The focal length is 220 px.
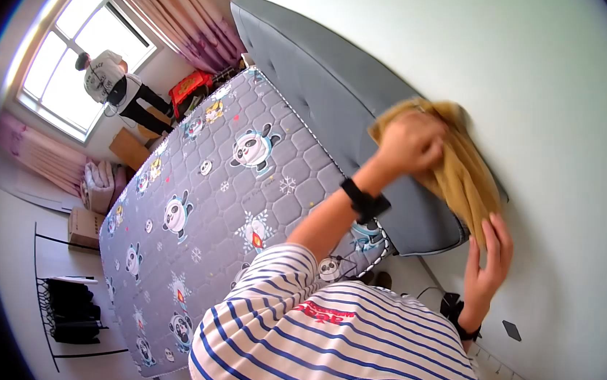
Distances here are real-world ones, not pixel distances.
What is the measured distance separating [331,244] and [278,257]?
0.10 m

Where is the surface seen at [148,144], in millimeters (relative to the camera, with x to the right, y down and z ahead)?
(-2119, -647, 2462)

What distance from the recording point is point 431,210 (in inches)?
14.16

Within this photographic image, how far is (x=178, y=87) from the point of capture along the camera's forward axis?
198.8 cm

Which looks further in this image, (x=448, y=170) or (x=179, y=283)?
(x=179, y=283)

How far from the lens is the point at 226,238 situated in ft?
3.44

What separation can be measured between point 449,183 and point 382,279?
3.615 feet

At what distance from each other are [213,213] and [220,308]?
997 millimetres

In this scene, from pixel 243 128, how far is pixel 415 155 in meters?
1.08

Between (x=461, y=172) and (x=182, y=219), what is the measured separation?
1334 millimetres

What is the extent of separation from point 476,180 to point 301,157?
830 mm

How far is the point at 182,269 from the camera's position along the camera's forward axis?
1095 mm

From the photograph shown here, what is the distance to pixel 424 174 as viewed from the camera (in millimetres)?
327

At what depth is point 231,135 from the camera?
124.1 centimetres

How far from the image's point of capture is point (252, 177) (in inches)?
43.48

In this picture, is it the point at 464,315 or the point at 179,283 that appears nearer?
the point at 464,315

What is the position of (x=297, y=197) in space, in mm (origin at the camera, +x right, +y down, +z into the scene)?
(-26, 34, 993)

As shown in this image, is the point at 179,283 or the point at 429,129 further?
the point at 179,283

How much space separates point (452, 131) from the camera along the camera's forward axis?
12.63 inches

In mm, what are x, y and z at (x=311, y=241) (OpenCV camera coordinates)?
(13, 84, 363)

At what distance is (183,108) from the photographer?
6.465ft
